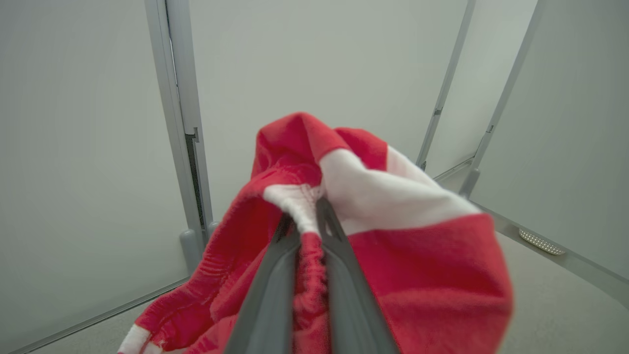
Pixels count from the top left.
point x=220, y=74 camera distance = 509 mm
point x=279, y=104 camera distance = 624 mm
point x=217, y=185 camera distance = 621 mm
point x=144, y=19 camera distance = 392 mm
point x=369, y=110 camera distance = 812 mm
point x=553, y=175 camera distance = 889 mm
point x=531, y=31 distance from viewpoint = 844 mm
